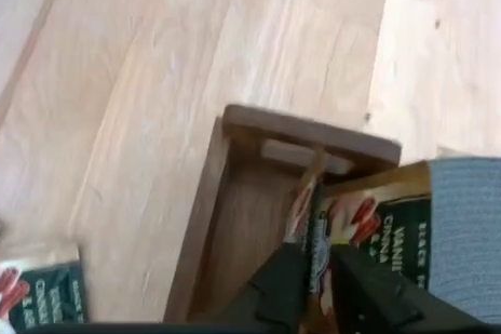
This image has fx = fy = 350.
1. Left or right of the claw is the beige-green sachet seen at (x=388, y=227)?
Right.
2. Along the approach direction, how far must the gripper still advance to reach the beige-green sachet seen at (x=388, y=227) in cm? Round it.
2 centimeters.
